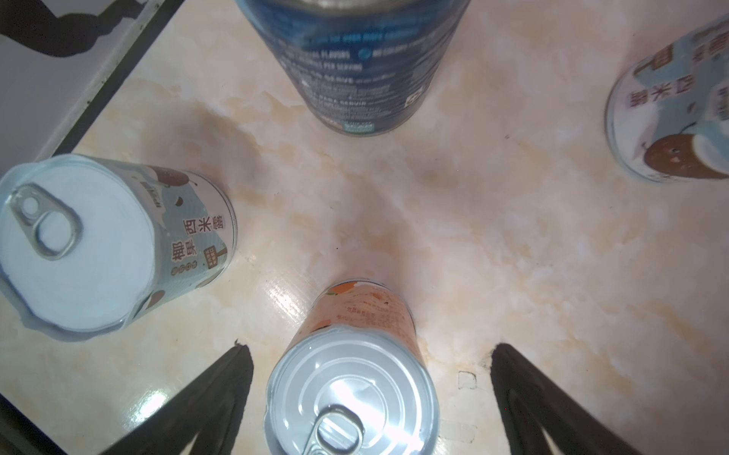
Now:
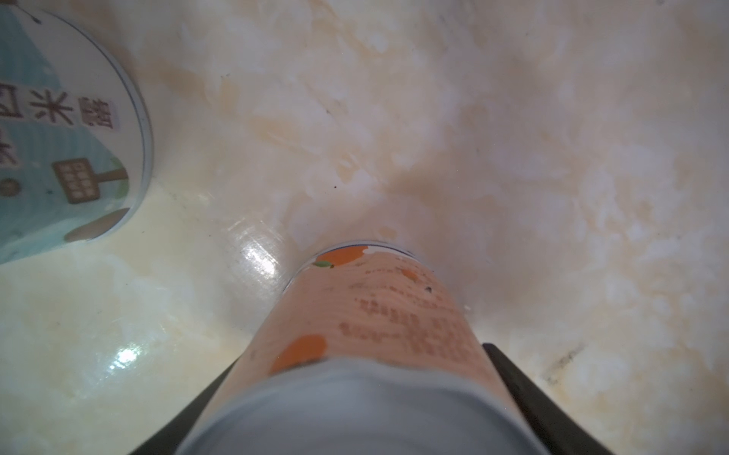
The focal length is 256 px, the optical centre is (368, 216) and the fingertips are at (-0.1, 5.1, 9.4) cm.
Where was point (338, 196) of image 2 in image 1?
[339, 253]
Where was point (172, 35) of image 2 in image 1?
[249, 176]
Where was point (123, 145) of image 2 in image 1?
[226, 235]
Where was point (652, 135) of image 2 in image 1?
[520, 206]
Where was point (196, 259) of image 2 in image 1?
[258, 295]
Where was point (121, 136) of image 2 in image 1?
[226, 231]
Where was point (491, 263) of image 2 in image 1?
[433, 288]
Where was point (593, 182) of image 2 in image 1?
[489, 235]
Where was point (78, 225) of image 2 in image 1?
[204, 279]
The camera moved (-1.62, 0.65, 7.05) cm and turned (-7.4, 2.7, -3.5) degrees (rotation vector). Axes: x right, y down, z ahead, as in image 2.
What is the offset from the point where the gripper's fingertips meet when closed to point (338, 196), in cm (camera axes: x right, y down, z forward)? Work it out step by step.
Match in image 1: (339, 253)
Lens distortion: small, but non-square pixels can throw off triangulation
Depth by eye: about 9.5 cm
Right of the camera = (x - centre x) * depth / focal length = (338 - 368) * 9.5 / 256 = -1.1 cm
Down from the camera = (y - centre y) * depth / focal length = (196 - 216) * 9.5 / 256 = -0.7 cm
Offset = (right, down, depth) - fingertips = (-1.1, -0.7, 9.5) - (-0.1, 5.1, 9.4) = (-1.0, -5.8, 0.1) cm
Would closing now pinch that exact spot? no
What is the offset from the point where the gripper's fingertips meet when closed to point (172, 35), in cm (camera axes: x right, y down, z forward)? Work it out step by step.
Match in image 1: (249, 176)
Lens distortion: small
Without the rotation = (249, 176) rotated by (7.4, -2.7, 3.5) degrees = (234, 132)
Shift in y = 132 - 35 = 97 px
Pixels from centre = 132 - 216 = -84 px
Depth = (focal length * move down - pixels from centre * move ahead) / shift = (256 * 0.65 - (-84) * 7.05) / 97 = (166.4 - (-592.2)) / 97 = 758.6 / 97 = 7.8 cm
Right of the camera: about -6.0 cm
Down from the camera: about -5.2 cm
Offset = (right, down, depth) - fingertips = (-6.0, -5.2, 7.8) - (-0.1, 5.1, 9.4) = (-5.9, -10.3, -1.6) cm
Would closing now pinch that exact spot? no
